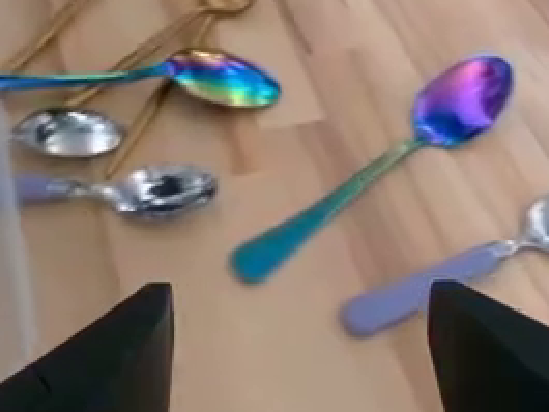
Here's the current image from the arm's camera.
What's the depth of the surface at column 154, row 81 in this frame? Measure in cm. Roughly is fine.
Roughly 38 cm.

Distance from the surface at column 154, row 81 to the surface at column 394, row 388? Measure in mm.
Roughly 208 mm.

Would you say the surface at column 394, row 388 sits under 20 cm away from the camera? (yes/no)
No.

